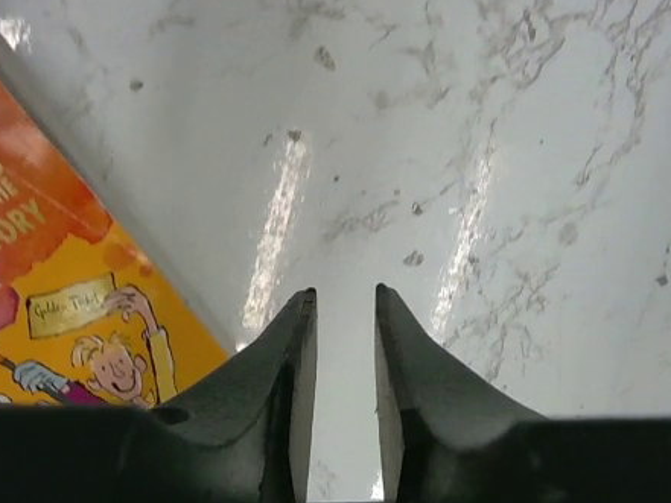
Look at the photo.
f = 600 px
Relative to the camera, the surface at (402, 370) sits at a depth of 9.3 cm.
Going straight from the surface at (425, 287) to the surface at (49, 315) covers 16.8 cm.
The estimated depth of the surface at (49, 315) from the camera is 21.6 cm.
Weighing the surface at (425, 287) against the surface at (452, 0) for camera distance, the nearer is the surface at (452, 0).
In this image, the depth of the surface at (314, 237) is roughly 26.8 cm.
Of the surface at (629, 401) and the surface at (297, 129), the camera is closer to the surface at (297, 129).
